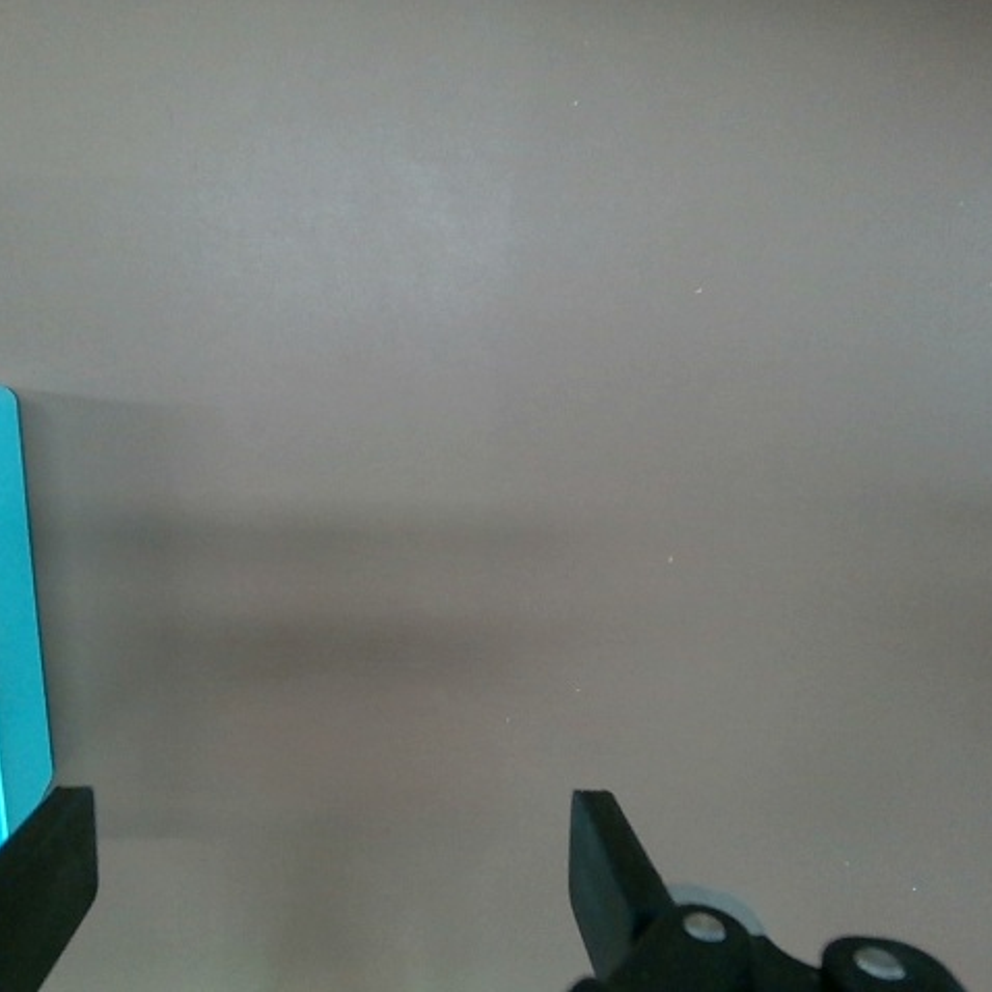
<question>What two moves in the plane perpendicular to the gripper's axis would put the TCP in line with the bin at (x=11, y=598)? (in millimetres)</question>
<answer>243mm to the left; 35mm down</answer>
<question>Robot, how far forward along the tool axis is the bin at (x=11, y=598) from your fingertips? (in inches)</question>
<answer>14.6in</answer>
